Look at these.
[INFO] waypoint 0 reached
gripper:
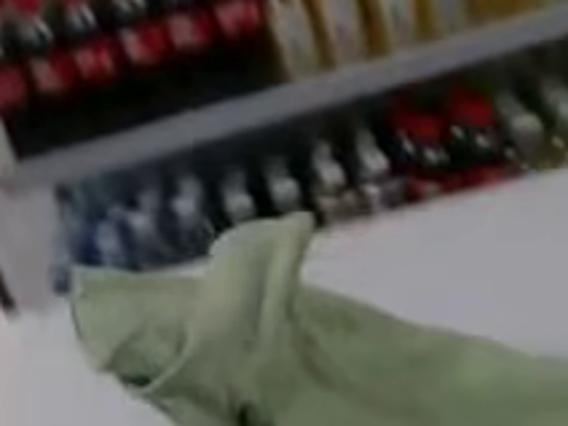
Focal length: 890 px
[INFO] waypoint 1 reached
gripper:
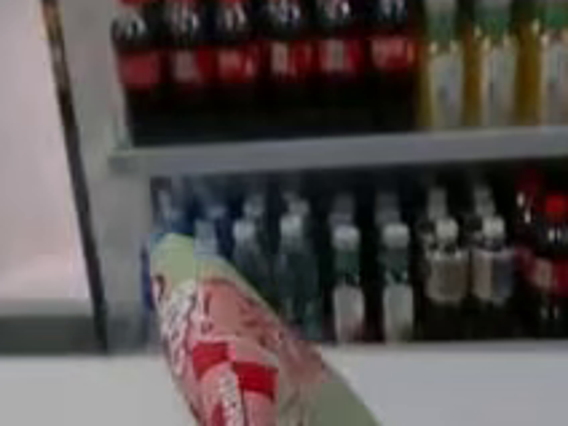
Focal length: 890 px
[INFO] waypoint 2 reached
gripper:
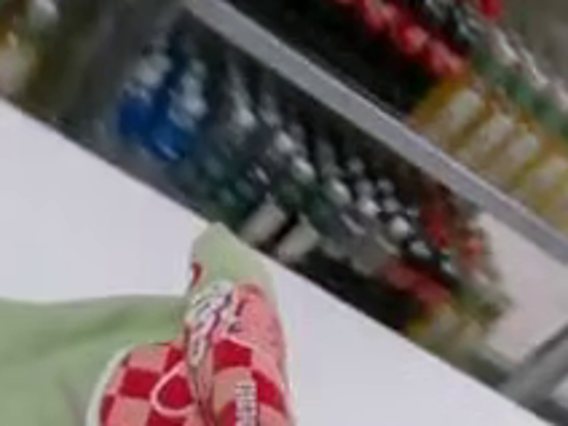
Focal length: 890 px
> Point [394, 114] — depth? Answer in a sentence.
Relative to the camera, point [394, 114] sits at a depth of 145 cm.
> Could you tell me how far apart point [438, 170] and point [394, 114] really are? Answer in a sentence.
The vector from point [438, 170] to point [394, 114] has a length of 12 cm.
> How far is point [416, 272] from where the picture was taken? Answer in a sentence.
In camera coordinates, point [416, 272] has a depth of 160 cm.
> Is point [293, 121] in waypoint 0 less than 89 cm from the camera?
Nope
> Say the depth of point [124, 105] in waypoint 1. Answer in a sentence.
The distance from the camera to point [124, 105] in waypoint 1 comes out to 138 cm.
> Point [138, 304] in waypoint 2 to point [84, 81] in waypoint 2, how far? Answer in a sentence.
The 3D distance between point [138, 304] in waypoint 2 and point [84, 81] in waypoint 2 comes to 80 cm.
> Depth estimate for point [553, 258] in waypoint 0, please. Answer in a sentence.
From the lens, point [553, 258] in waypoint 0 is about 51 cm away.
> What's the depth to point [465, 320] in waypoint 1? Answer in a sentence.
The distance from the camera to point [465, 320] in waypoint 1 comes out to 138 cm.
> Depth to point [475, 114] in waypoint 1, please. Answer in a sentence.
Point [475, 114] in waypoint 1 is at a depth of 128 cm.
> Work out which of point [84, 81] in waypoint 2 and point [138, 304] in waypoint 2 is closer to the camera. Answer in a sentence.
Point [84, 81] in waypoint 2 and point [138, 304] in waypoint 2 differ in depth, and the closer of them is point [138, 304] in waypoint 2.
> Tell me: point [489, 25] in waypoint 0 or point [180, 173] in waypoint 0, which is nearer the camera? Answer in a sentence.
Between point [489, 25] in waypoint 0 and point [180, 173] in waypoint 0, the one that comes first in depth is point [489, 25] in waypoint 0.
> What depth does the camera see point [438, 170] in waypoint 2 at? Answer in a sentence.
Point [438, 170] in waypoint 2 is at a depth of 148 cm.
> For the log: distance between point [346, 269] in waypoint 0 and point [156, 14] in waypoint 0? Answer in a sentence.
Measured in 3D, the distance from point [346, 269] in waypoint 0 to point [156, 14] in waypoint 0 is 80 cm.
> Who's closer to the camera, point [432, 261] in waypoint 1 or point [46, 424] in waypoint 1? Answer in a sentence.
In the depth comparison of point [432, 261] in waypoint 1 and point [46, 424] in waypoint 1, the closer one is point [46, 424] in waypoint 1.
